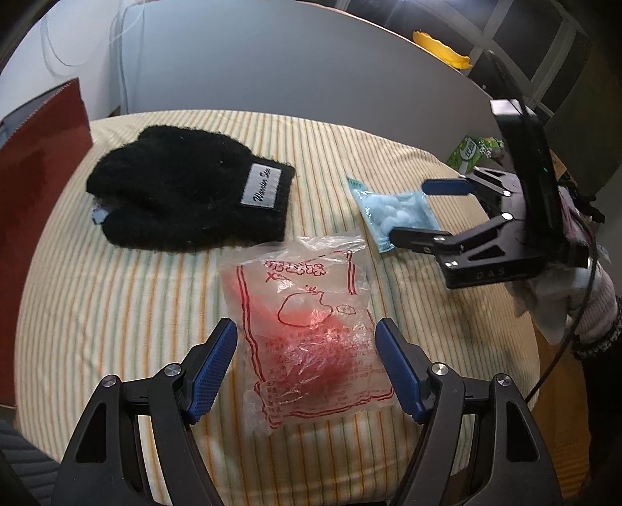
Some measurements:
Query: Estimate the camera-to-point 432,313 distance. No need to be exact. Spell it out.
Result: eighteen centimetres
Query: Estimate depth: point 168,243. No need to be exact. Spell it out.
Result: fifteen centimetres
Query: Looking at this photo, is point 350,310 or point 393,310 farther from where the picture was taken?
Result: point 393,310
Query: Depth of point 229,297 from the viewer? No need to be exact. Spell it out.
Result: fourteen centimetres
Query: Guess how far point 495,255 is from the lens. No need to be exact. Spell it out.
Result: twelve centimetres
